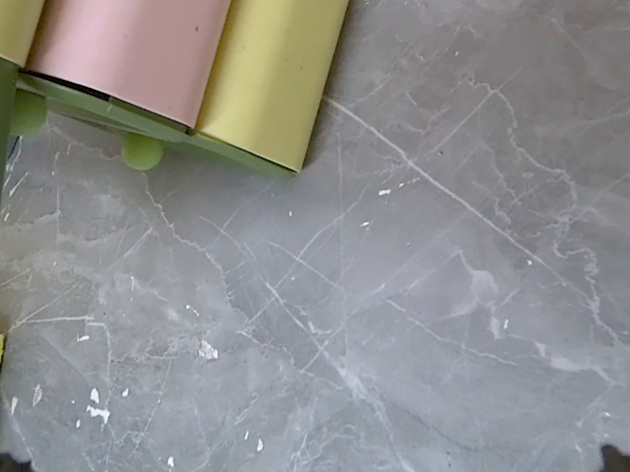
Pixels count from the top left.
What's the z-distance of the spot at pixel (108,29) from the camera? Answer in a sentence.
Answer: The range from the camera to the spot at pixel (108,29) is 8.1 in.
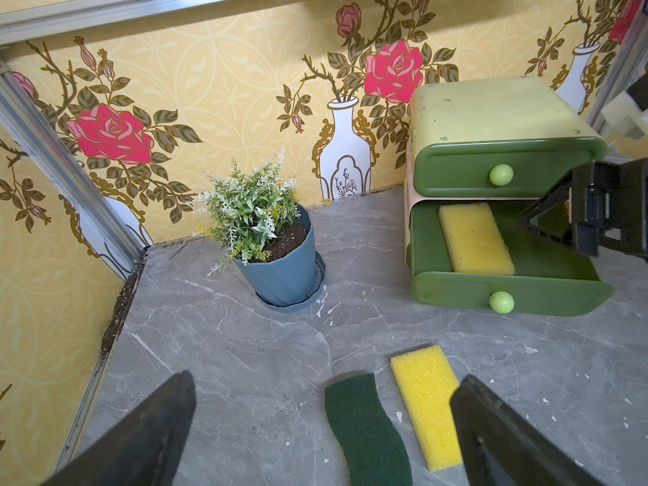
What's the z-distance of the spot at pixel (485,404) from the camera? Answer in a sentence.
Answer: The range from the camera to the spot at pixel (485,404) is 3.2 in.
